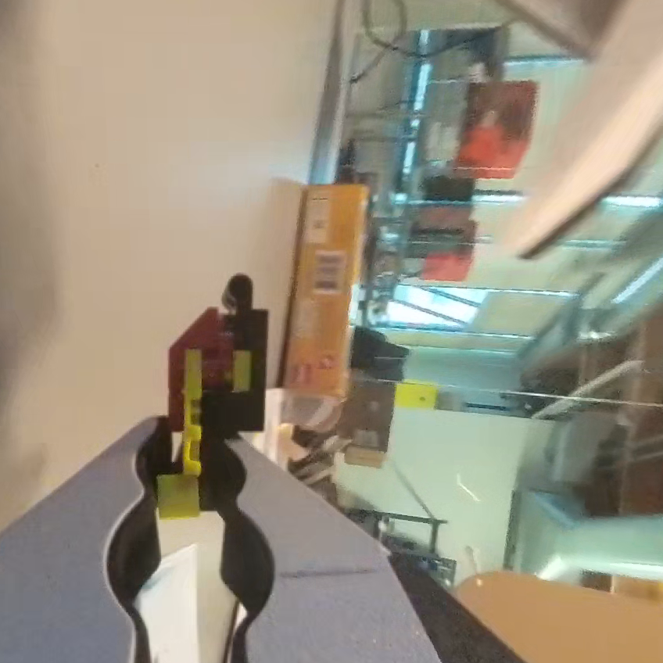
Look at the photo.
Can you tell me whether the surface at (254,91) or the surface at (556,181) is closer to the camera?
the surface at (556,181)

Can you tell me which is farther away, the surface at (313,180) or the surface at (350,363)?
the surface at (350,363)

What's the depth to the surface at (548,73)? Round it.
472cm

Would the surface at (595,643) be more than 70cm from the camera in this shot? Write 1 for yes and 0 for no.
0

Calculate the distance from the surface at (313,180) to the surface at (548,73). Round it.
451cm

